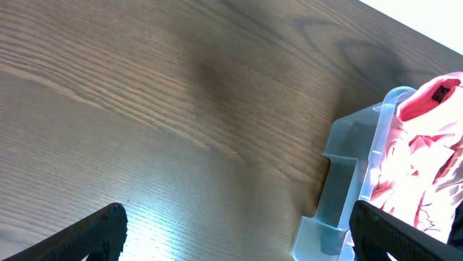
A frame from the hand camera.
Q1. In image terms, is the container located at (359, 131) left of the end effector?
A1. no

Q2. What is the fingertip distance to the pink garment located at (422, 160) in cm? A rough figure will do.
A2. about 26 cm

Q3. How far ahead of the fingertips is the container located at (359, 131), measured along the gripper's pointing direction in cm? A rough figure will do.
A3. about 22 cm

